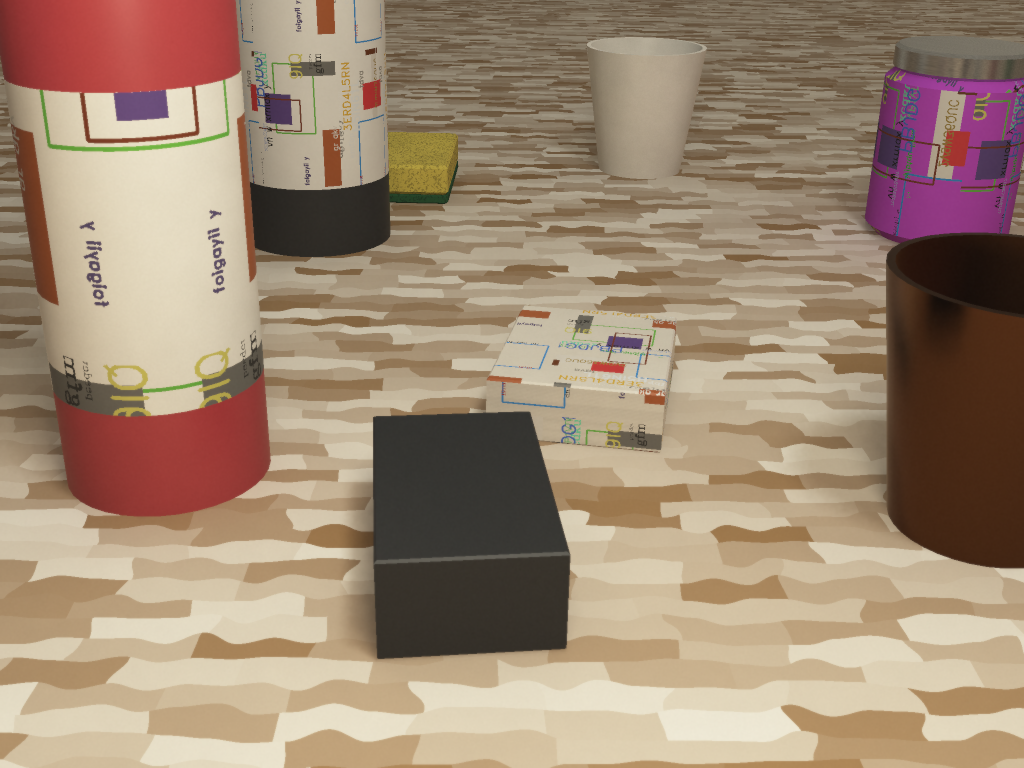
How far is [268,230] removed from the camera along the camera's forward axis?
695 millimetres

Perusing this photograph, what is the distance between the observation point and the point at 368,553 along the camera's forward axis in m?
0.41

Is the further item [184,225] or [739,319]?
[739,319]

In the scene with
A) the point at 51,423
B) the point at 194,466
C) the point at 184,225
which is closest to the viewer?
the point at 184,225

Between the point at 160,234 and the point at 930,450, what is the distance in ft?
0.86

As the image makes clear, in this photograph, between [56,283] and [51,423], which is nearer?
[56,283]

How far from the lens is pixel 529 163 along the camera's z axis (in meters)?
0.91

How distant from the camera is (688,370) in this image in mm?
553

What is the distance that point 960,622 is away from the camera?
0.38 metres

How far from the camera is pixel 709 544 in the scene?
41.6 cm

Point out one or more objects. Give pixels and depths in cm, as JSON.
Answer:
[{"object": "box", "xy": [465, 537], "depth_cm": 35.2}, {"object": "sponge", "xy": [422, 166], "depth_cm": 79.2}]

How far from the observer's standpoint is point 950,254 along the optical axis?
43.3 cm

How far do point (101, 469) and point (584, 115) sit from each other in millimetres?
735

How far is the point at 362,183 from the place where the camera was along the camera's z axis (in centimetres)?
69.1

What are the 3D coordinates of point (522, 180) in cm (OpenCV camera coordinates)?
(0.8, -14.7, 86.1)

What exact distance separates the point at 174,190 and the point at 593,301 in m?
0.29

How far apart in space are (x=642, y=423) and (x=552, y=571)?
0.451 ft

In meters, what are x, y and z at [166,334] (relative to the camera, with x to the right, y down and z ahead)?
(-0.116, -0.017, 0.401)
